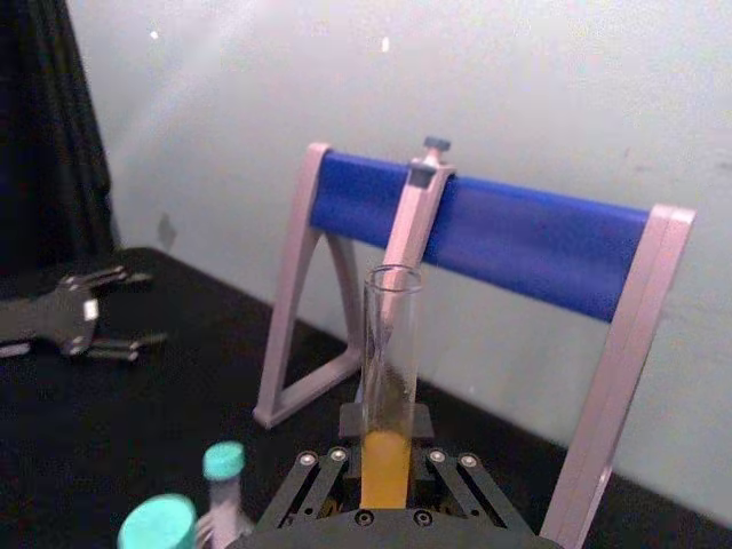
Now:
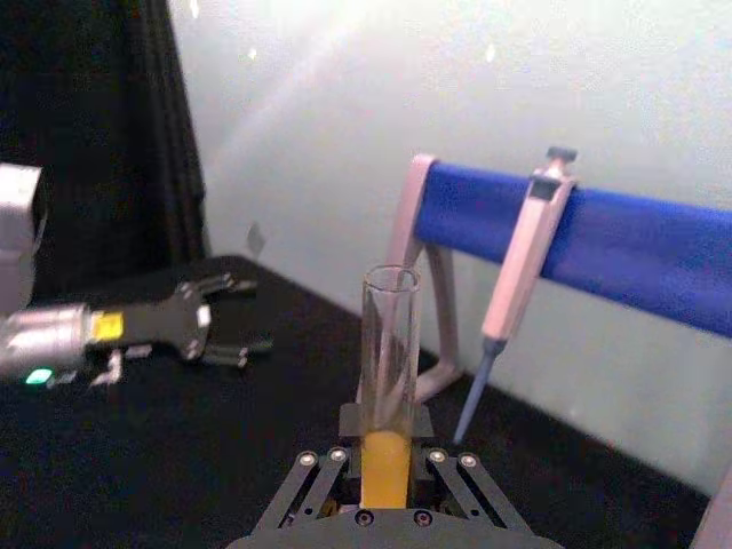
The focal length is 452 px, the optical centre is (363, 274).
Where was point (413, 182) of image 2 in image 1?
[308, 171]
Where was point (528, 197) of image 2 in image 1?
[408, 184]
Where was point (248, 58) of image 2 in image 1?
[150, 44]
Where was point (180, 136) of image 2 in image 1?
[79, 124]
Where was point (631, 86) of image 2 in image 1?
[507, 82]
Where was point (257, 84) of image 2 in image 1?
[161, 70]
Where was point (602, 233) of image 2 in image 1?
[474, 218]
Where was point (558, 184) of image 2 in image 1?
[434, 172]
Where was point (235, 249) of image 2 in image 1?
[145, 242]
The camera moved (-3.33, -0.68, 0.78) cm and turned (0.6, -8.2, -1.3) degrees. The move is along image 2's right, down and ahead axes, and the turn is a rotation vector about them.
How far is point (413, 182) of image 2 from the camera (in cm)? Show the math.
Same point in image 1: (308, 171)
Lens distortion: small
Corrected for the turn = (308, 171) rotated by (-0.6, 8.2, 1.3) degrees = (375, 176)
Parallax in x = 375 − 413 = -38 px
Pixels from centre = 375 − 363 = 12 px
Depth = (focal length × move right − pixels from centre × move ahead) / parallax = (452 × (-3.33) − 12 × 0.78) / (-38) = (-1505.16 − 9.36) / (-38) = -1514.52 / (-38) = 39.9 cm
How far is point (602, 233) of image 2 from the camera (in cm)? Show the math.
Same point in image 1: (474, 218)
Lens distortion: small
Corrected for the turn = (474, 218) rotated by (-0.6, 8.2, 1.3) degrees = (547, 224)
Parallax in x = 547 − 602 = -55 px
Pixels from centre = 547 − 363 = 184 px
Depth = (focal length × move right − pixels from centre × move ahead) / parallax = (452 × (-3.33) − 184 × 0.78) / (-55) = (-1505.16 − 143.52) / (-55) = -1648.68 / (-55) = 30.0 cm
